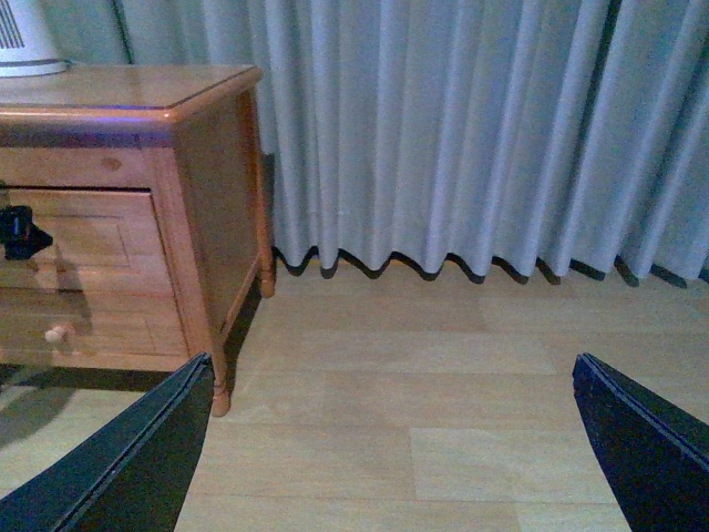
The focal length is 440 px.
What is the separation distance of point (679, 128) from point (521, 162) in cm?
31.3

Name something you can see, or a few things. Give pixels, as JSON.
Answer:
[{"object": "nightstand", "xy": [211, 167]}]

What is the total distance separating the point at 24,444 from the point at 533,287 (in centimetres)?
106.7

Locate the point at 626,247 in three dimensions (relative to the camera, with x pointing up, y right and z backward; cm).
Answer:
(5.9, 68.3, -110.0)

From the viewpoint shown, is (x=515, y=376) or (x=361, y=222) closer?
(x=515, y=376)

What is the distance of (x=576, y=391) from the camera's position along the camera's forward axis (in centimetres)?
10.2

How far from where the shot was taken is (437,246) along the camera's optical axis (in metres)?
1.083

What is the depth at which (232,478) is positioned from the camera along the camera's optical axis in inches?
25.65

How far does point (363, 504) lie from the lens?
0.619 metres

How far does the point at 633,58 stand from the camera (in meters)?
0.854

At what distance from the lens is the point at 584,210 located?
3.407 ft

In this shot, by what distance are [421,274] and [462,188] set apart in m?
0.240

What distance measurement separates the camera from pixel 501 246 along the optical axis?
1.119 m

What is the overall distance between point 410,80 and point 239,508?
0.825 m

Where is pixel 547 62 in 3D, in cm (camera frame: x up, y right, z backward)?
(41.7, 38.6, -87.4)

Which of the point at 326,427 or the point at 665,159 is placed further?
the point at 665,159

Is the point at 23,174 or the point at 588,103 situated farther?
the point at 588,103

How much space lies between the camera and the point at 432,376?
0.837m
